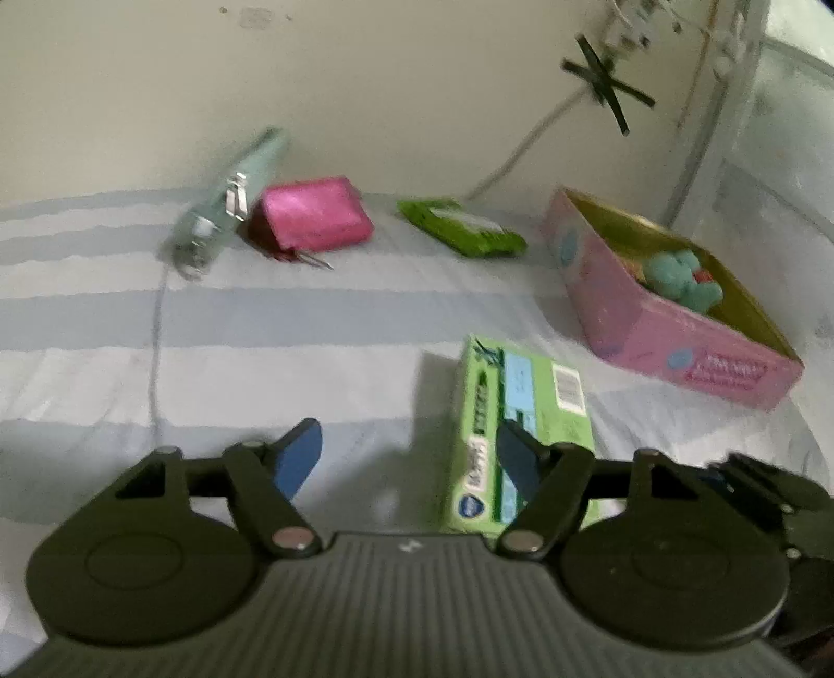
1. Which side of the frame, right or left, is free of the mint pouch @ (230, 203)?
right
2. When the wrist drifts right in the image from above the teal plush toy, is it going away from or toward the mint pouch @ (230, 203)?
away from
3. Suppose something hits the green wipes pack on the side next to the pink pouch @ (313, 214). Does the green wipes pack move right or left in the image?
right
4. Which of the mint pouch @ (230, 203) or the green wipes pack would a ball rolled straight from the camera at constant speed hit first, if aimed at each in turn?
the mint pouch
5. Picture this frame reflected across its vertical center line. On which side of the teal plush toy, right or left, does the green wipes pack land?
right
